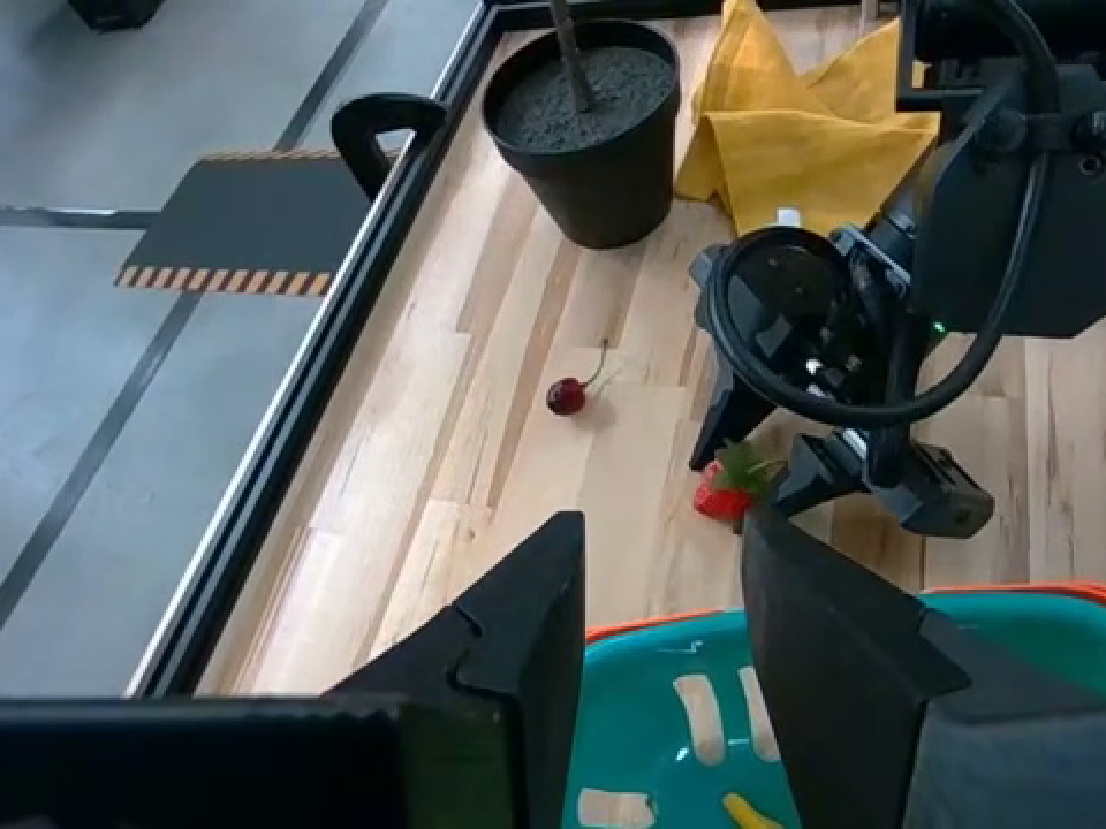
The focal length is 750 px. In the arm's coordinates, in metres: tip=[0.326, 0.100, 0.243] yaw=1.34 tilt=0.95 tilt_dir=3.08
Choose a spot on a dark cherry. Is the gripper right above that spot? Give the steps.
Dark cherry: at (567, 394)
Where the gripper would land: (780, 787)
Gap right in the picture ≈ -0.092 m
Gap up in the picture ≈ 0.204 m
Picture right, in the arm's axes = (cos(yaw), sin(yaw)) = (cos(1.34), sin(1.34)) = (0.229, 0.973)
Picture up, in the arm's axes = (-sin(yaw), cos(yaw)) = (-0.973, 0.229)
Move = gap right × picture right + gap up × picture up = -0.092 × (0.229, 0.973) + 0.204 × (-0.973, 0.229) = (-0.220, -0.043) m
Target = tip + move = (0.326, 0.100) + (-0.220, -0.043) = (0.106, 0.057) m
Distance to move = √((-0.220)² + (-0.043)²) = 0.224 m
Lined up (within 0.02 m)? 0.224 ≥ 0.02, so no
